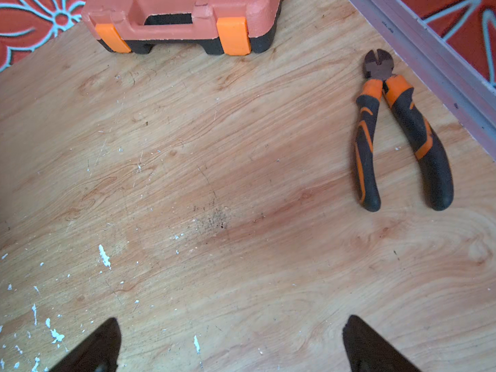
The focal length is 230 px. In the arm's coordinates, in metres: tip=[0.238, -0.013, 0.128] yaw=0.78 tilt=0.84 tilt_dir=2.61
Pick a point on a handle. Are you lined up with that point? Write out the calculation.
Handle: pixel (425, 142)
Spot straight below the gripper: (270, 305)
Error right in the image ≈ 0.137 m
Error up in the image ≈ 0.123 m
Image right, in the arm's axes = (cos(yaw), sin(yaw)) = (cos(0.78), sin(0.78)) = (0.711, 0.703)
Image up, in the arm's axes = (-sin(yaw), cos(yaw)) = (-0.703, 0.711)
Move = error right · image right + error up · image up = 0.137 · (0.711, 0.703) + 0.123 · (-0.703, 0.711) = (0.011, 0.184) m
New position = tip + move = (0.238, -0.013) + (0.011, 0.184) = (0.249, 0.171) m
Length of the move = √(0.011² + 0.184²) = 0.184 m
Lined up (within 0.02 m)? 0.184 ≥ 0.02, so no
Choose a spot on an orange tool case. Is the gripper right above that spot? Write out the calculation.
Orange tool case: pixel (232, 27)
Spot straight below the gripper: (270, 305)
Error right in the image ≈ -0.024 m
Error up in the image ≈ 0.269 m
Image right, in the arm's axes = (cos(yaw), sin(yaw)) = (cos(0.78), sin(0.78)) = (0.711, 0.703)
Image up, in the arm's axes = (-sin(yaw), cos(yaw)) = (-0.703, 0.711)
Move = error right · image right + error up · image up = -0.024 · (0.711, 0.703) + 0.269 · (-0.703, 0.711) = (-0.206, 0.174) m
New position = tip + move = (0.238, -0.013) + (-0.206, 0.174) = (0.032, 0.161) m
Length of the move = √((-0.206)² + 0.174²) = 0.270 m
Lined up (within 0.02 m)? 0.270 ≥ 0.02, so no
